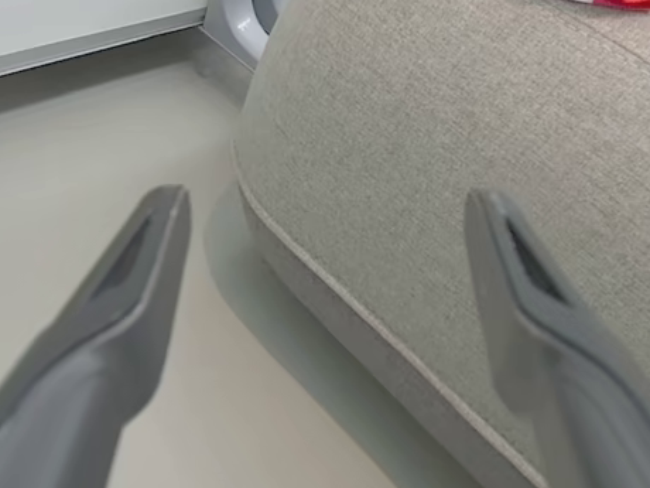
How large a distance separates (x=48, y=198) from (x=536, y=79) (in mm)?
401

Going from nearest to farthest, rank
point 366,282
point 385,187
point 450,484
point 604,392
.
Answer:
point 604,392 < point 385,187 < point 366,282 < point 450,484

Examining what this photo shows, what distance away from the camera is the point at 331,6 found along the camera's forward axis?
37.8cm

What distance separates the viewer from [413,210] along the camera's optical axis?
37.4 cm

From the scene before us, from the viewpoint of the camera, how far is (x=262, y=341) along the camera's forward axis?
1.748 feet

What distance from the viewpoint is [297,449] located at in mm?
485

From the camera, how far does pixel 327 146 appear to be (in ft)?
1.308

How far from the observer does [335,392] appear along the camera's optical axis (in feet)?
1.725

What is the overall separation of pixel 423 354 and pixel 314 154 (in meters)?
0.134

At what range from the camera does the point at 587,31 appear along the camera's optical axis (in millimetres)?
314

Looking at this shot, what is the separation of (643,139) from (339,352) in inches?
12.10

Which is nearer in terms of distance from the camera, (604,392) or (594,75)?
(604,392)

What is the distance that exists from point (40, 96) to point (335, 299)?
367 millimetres

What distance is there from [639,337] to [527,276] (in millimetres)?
261

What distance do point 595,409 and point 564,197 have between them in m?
0.264

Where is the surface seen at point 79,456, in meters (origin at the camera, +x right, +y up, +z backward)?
(-0.024, -0.021, -0.071)

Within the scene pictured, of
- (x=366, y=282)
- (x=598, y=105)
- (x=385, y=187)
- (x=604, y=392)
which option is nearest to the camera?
(x=604, y=392)

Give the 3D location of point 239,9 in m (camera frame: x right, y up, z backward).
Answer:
(-0.085, 0.242, -0.684)

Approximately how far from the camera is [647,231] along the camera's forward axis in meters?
0.304

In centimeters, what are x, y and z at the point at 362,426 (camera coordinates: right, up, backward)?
(2.9, -13.0, -51.4)

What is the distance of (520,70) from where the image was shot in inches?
12.67

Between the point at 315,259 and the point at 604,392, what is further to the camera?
the point at 315,259

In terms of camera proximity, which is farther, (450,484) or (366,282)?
(450,484)
